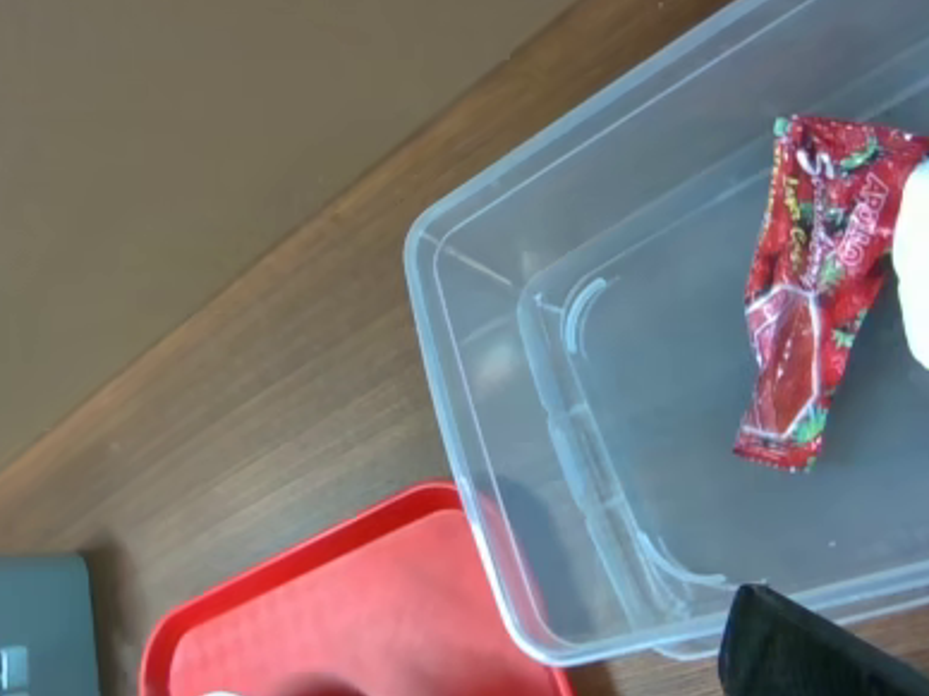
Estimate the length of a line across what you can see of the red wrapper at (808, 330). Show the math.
Actual span ≈ 13.4 cm
Edge pixels: (775, 464), (860, 125)
Apparent span = √((860 - 775)² + (464 - 125)²) = 349 px
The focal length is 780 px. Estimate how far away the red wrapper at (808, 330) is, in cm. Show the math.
Depth = focal length × actual span / apparent span = 780 × 13.4 / 349 = 29.9 cm
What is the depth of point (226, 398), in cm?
54.9
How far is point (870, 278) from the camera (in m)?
0.290
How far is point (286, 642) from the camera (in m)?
0.457
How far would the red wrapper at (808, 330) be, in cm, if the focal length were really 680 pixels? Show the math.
Depth = focal length × actual span / apparent span = 680 × 13.4 / 349 = 26.1 cm
